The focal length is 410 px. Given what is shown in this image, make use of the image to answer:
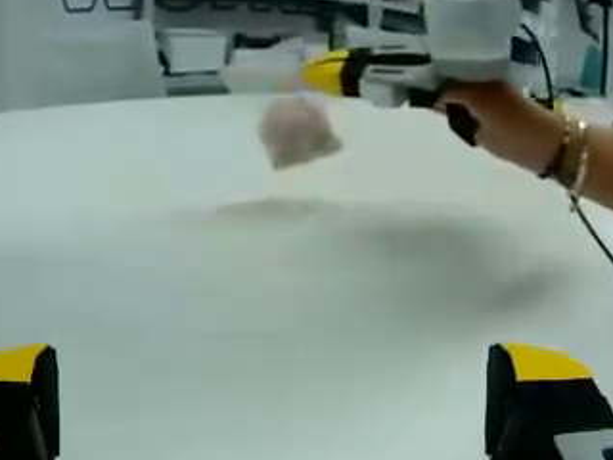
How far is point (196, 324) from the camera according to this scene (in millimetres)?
235

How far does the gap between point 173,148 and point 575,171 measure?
1.767 feet

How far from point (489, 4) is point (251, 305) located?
26.1 centimetres

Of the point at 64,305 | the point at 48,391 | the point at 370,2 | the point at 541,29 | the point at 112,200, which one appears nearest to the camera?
the point at 48,391

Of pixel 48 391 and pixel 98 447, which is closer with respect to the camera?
pixel 48 391

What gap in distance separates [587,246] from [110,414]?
16.91 inches

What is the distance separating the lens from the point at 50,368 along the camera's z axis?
0.310ft

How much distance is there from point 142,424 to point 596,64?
2.399 meters

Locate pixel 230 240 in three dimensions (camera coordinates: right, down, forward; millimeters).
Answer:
(-63, 9, 338)

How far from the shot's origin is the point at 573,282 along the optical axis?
28.9 centimetres

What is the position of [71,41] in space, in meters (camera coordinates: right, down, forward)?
(-0.840, -0.659, 1.165)

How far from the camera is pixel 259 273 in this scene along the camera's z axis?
297mm

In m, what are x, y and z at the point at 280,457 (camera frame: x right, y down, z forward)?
(-0.009, 0.100, 0.158)

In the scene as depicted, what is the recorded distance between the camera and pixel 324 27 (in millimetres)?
3103

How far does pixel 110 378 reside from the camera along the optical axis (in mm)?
185

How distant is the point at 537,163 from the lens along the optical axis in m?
0.290

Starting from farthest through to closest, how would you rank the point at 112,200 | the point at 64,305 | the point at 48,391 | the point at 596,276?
the point at 112,200, the point at 596,276, the point at 64,305, the point at 48,391

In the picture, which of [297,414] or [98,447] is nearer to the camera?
[98,447]

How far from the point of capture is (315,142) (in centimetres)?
37.3

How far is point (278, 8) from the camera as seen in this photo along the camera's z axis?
9.343ft

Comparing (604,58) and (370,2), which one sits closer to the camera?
(604,58)

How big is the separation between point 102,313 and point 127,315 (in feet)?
0.055

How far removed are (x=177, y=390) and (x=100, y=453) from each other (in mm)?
54
